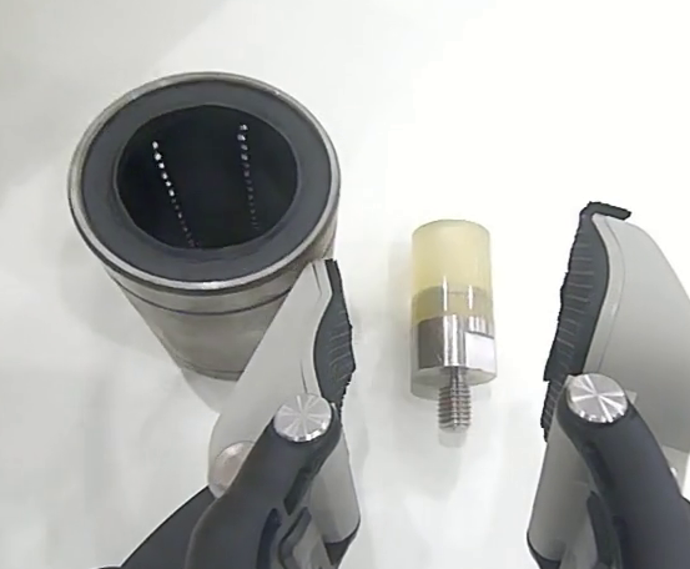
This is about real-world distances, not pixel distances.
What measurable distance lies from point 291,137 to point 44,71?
0.13 m

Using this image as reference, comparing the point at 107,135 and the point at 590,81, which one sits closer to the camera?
the point at 107,135

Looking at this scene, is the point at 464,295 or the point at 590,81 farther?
the point at 590,81

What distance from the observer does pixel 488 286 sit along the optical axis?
171mm

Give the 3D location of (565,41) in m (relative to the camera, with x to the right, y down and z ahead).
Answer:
(0.092, -0.099, 0.238)

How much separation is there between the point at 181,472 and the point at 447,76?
0.520 feet

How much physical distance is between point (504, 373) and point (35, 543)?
129 millimetres

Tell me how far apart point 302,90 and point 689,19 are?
0.606 ft

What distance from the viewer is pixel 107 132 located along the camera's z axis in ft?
0.42

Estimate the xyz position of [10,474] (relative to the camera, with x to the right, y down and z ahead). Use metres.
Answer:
(-0.082, 0.048, 0.172)

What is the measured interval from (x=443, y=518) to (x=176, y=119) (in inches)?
4.89

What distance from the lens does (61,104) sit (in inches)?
8.28

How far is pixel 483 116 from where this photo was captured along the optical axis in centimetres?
22.1

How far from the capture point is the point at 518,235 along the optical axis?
20.5cm

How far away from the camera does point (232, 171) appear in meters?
0.15

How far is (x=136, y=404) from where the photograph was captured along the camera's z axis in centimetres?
17.9

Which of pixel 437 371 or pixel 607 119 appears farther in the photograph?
pixel 607 119

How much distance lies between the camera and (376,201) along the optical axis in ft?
0.67

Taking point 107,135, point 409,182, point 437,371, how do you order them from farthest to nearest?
point 409,182
point 437,371
point 107,135

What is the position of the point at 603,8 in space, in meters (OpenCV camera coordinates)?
(0.113, -0.120, 0.247)

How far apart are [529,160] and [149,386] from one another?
14.3cm

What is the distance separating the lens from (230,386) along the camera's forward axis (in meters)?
0.18

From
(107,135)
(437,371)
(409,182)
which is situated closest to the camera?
(107,135)
